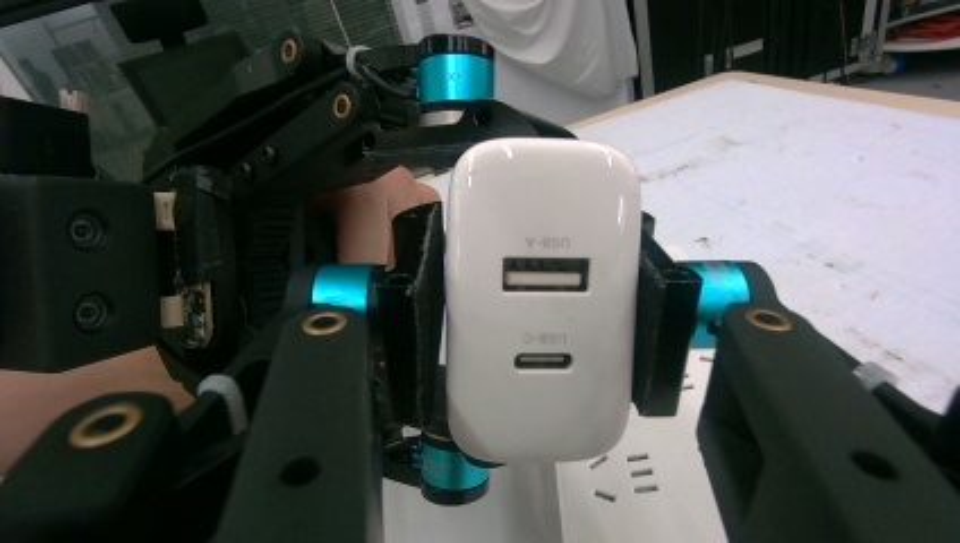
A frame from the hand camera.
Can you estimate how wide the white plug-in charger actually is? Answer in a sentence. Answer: The white plug-in charger is roughly 0.033 m across.
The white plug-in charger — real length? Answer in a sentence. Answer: Lengthwise, the white plug-in charger comes in at around 0.056 m.
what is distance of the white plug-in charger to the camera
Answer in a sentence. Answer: From the lens, the white plug-in charger is about 0.082 m away.
